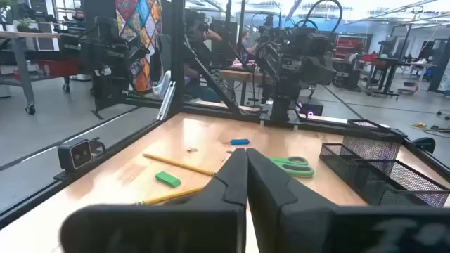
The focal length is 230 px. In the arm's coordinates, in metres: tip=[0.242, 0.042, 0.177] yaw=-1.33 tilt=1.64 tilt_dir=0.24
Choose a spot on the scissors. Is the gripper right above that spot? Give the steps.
Scissors: pixel (294, 164)
Going straight down, the gripper lands: below the image
Error right in the image ≈ 0.153 m
Error up in the image ≈ 0.346 m
Image right, in the arm's axes = (cos(yaw), sin(yaw)) = (cos(-1.33), sin(-1.33)) = (0.238, -0.971)
Image up, in the arm's axes = (-sin(yaw), cos(yaw)) = (0.971, 0.238)
Move = error right × image right + error up × image up = 0.153 × (0.238, -0.971) + 0.346 × (0.971, 0.238) = (0.372, -0.066) m
Goal = tip + move = (0.242, 0.042) + (0.372, -0.066) = (0.614, -0.024) m
Length of the move = √(0.372² + (-0.066)²) = 0.378 m
Lined up (within 0.02 m)? 0.378 ≥ 0.02, so no
